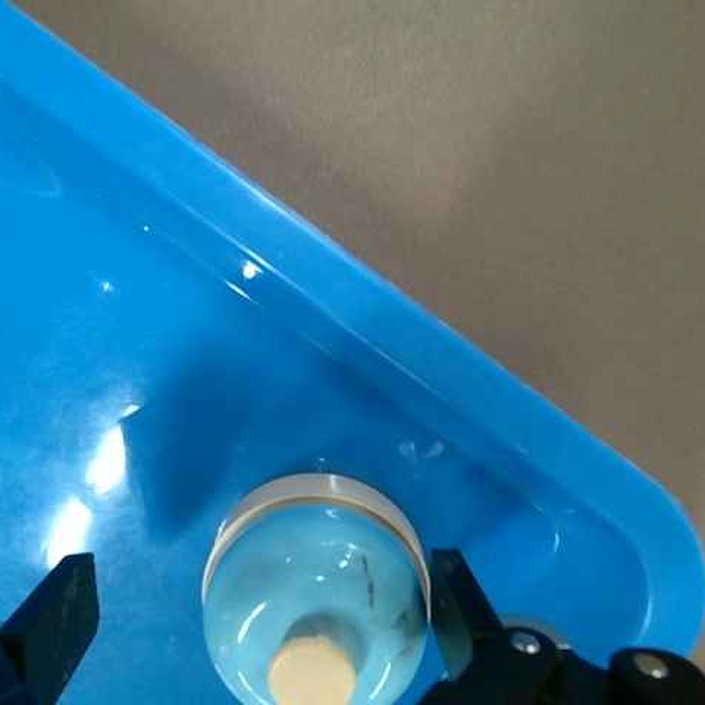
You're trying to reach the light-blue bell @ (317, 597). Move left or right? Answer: Right
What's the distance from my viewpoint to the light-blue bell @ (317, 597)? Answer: Around 13.5 cm
